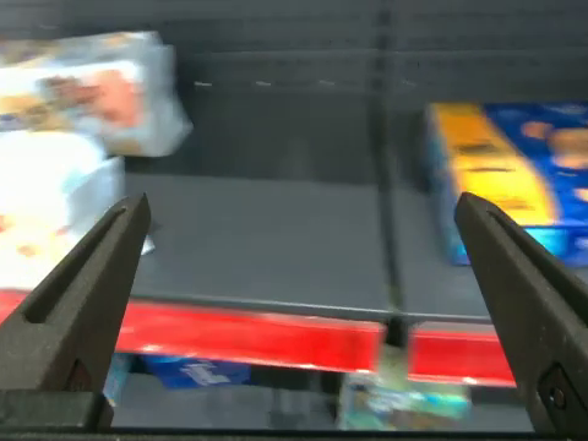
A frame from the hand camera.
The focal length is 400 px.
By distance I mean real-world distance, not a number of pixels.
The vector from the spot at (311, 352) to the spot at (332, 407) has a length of 40.2 centimeters.
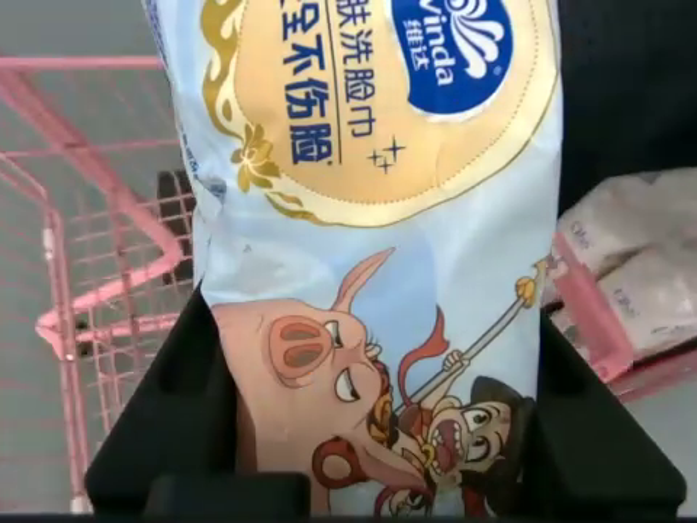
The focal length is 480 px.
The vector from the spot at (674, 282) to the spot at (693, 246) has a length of 5.6 centimeters.
